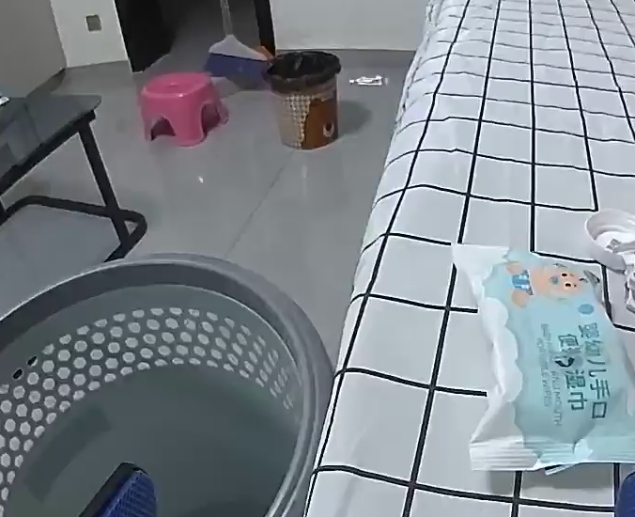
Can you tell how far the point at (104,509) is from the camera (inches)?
3.5 in

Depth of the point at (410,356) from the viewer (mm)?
247 mm

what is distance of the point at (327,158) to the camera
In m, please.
1.860 m

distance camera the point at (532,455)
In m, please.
0.190 m

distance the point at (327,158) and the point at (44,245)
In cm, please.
95.8 cm

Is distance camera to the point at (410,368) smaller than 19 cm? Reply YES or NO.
NO

